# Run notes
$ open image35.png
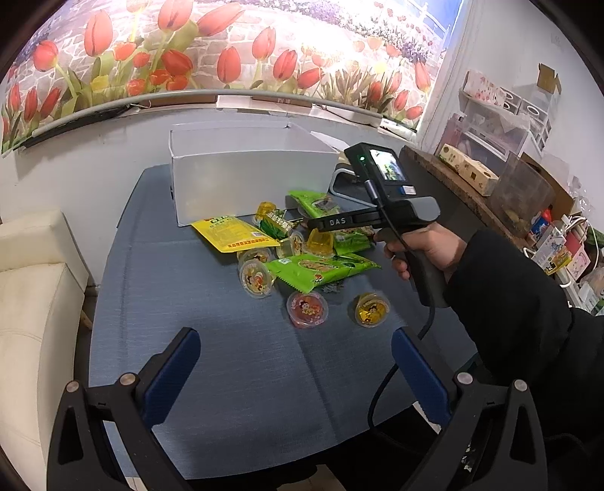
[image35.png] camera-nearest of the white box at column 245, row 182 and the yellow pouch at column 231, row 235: The yellow pouch
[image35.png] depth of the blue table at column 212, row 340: 23.1 centimeters
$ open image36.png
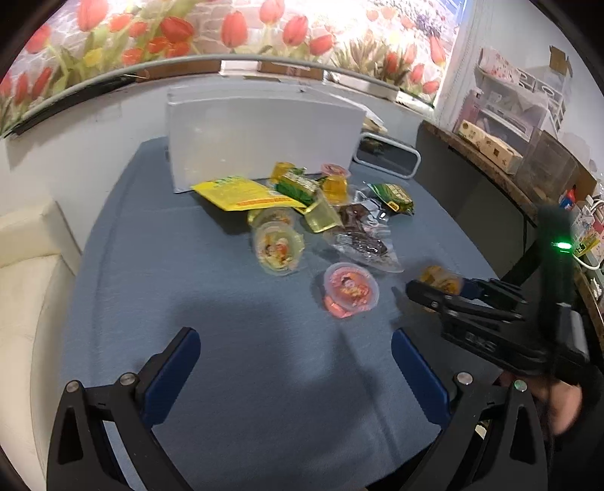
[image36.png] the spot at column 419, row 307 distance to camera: 21.5 centimeters
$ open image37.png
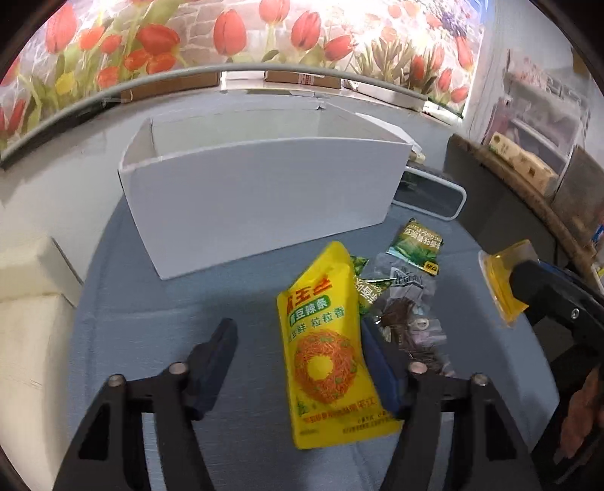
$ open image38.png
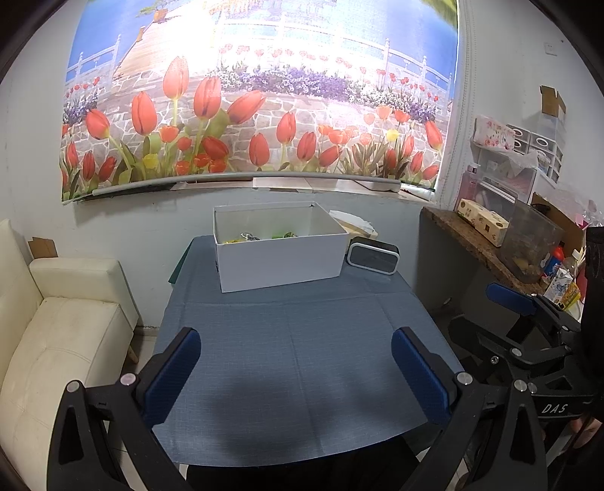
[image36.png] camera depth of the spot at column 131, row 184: 26.3 centimeters
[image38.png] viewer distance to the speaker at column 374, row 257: 58.6 centimeters
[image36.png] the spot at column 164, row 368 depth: 7.0 centimeters
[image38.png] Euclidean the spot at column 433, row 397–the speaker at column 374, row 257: 54.7 centimeters
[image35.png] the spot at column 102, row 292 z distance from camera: 22.4 centimeters
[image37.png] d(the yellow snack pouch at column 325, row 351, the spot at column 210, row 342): 5.5 centimeters
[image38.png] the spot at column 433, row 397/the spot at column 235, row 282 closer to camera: The spot at column 433, row 397
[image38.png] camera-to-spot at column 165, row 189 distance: 64.1 centimeters
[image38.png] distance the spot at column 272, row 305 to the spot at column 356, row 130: 59.6 centimeters
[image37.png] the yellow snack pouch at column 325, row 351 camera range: 10.8 centimeters
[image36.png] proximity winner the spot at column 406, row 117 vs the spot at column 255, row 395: The spot at column 255, row 395
